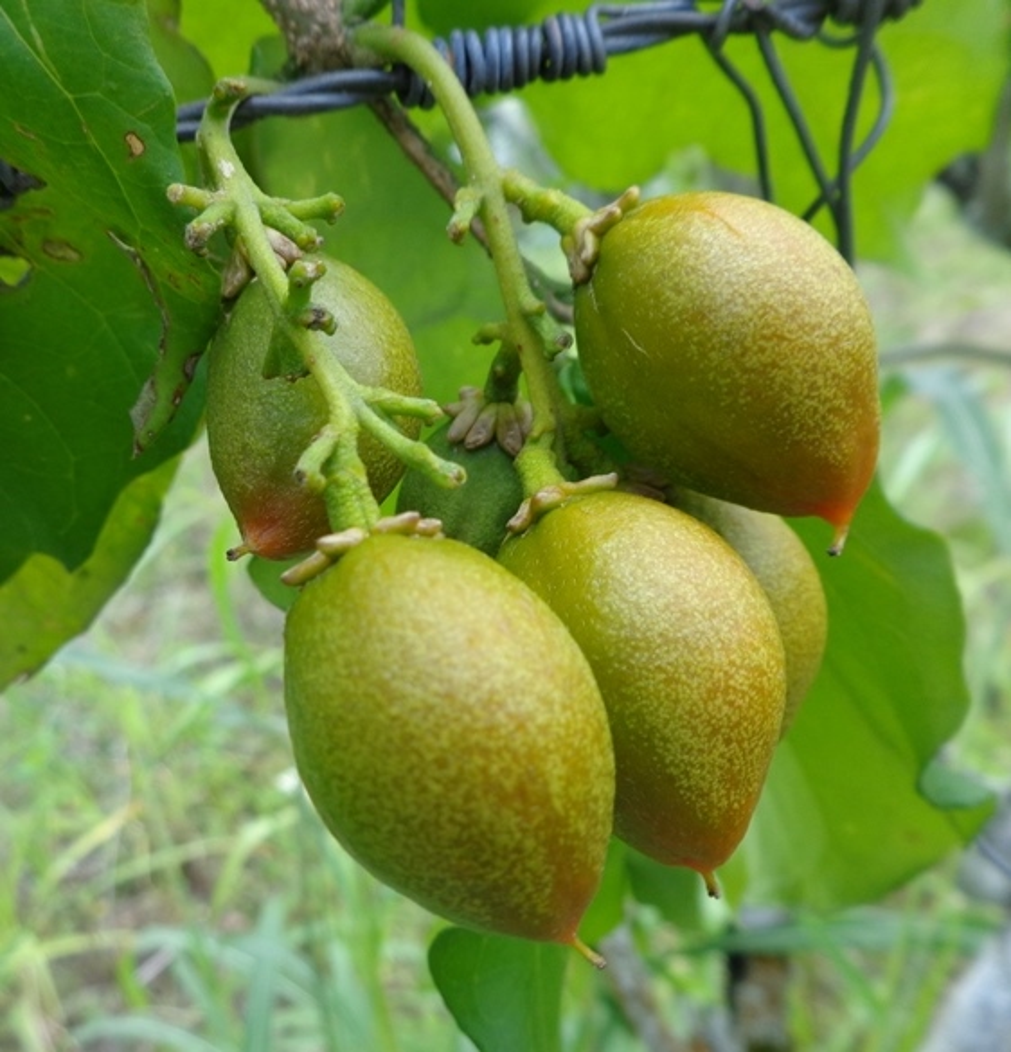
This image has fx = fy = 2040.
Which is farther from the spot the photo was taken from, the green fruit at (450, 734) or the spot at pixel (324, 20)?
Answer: spot at pixel (324, 20)
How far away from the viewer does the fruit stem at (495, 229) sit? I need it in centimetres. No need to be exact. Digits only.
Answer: 17
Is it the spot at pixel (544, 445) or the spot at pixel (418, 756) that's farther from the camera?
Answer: spot at pixel (544, 445)
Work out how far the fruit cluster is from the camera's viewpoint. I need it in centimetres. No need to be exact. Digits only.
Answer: 15
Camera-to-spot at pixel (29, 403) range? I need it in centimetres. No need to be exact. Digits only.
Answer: 19
